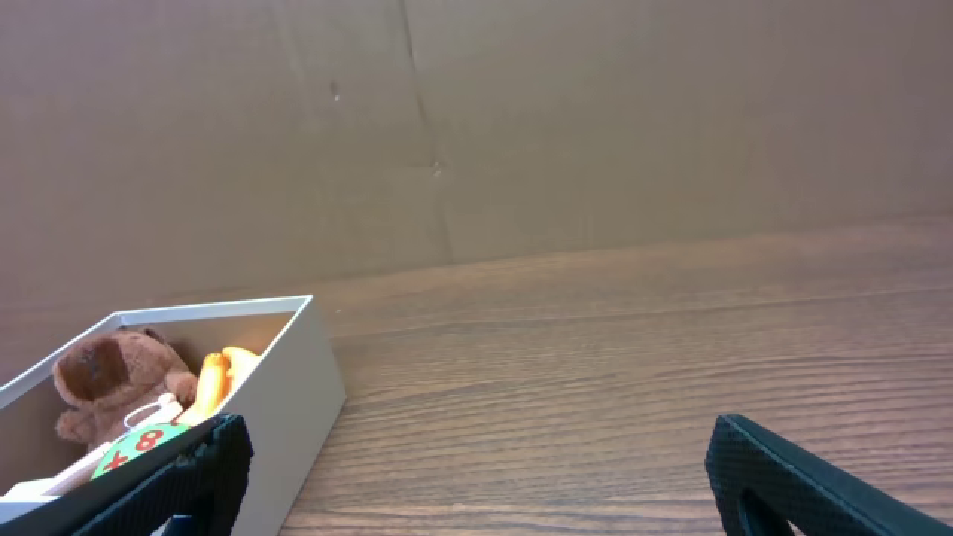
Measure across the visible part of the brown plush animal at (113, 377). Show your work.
Physical size ≈ 6.1 cm
Edge pixels: (95, 336), (129, 411)
Apparent size = √((129 - 95)² + (411 - 336)²) = 82 px
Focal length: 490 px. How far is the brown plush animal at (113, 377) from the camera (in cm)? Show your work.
Distance = focal length × physical size / apparent size = 490 × 6.1 / 82 = 36.5 cm
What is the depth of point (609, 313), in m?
0.48
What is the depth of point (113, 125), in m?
0.60
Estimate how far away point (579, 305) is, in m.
0.50
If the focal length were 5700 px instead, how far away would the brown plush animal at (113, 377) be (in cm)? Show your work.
Distance = focal length × physical size / apparent size = 5700 × 6.1 / 82 = 424.0 cm
